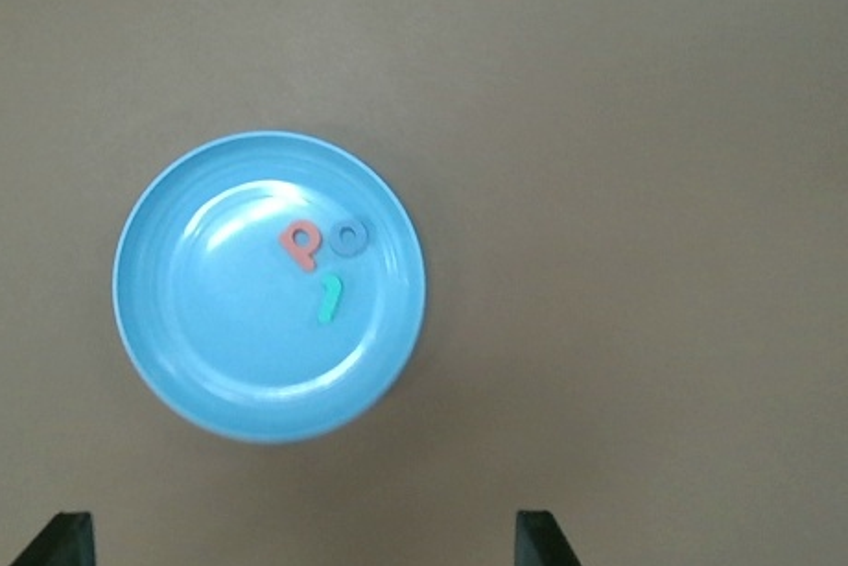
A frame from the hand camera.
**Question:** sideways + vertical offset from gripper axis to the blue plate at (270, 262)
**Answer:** left by 0.044 m and up by 0.031 m

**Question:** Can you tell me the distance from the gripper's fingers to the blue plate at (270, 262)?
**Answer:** 0.315 m

